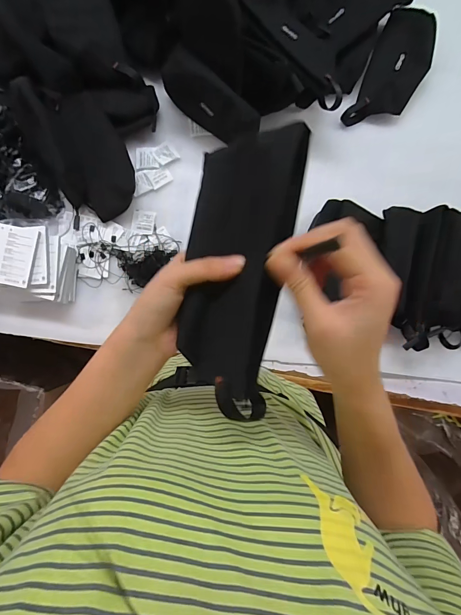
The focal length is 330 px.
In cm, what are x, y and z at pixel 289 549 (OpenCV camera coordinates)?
(3.6, 14.7, 19.5)

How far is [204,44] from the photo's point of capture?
482mm

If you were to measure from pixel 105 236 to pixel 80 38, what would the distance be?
0.961 feet

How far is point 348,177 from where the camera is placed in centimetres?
58.9

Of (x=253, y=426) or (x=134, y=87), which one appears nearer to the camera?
(x=253, y=426)

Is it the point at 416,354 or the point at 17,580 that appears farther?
the point at 416,354

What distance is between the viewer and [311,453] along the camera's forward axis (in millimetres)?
284

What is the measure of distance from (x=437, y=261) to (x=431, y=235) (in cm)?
4.2

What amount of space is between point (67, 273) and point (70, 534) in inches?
17.17

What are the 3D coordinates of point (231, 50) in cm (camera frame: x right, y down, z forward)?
(0.1, -36.8, 48.5)

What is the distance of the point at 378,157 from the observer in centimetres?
59.3

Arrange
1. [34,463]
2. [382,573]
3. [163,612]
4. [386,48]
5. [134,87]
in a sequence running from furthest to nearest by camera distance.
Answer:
[386,48]
[134,87]
[34,463]
[382,573]
[163,612]

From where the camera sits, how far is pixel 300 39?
529 millimetres

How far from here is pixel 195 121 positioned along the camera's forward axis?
57.7cm

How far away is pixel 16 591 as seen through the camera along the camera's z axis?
15.5 centimetres

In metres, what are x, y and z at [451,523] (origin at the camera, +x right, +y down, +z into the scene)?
(0.590, 0.580, 0.869)

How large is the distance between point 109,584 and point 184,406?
181 mm

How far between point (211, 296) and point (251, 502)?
0.148 metres

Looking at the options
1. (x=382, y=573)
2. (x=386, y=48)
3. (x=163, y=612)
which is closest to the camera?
(x=163, y=612)

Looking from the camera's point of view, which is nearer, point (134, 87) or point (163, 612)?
point (163, 612)

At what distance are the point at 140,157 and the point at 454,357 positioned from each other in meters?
0.643

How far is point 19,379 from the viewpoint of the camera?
0.726 m

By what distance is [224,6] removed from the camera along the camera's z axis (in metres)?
0.440
